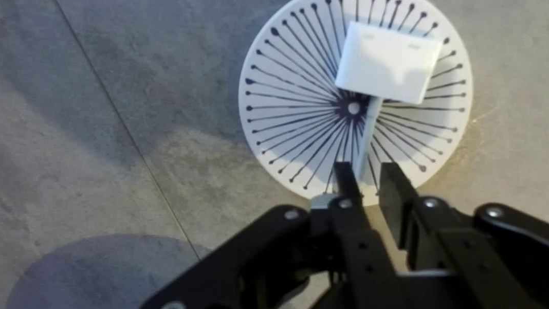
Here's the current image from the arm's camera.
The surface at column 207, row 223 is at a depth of 0.210 metres.
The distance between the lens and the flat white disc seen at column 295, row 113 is 0.169 metres.
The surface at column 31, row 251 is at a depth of 0.231 metres.
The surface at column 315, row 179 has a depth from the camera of 0.181 metres.
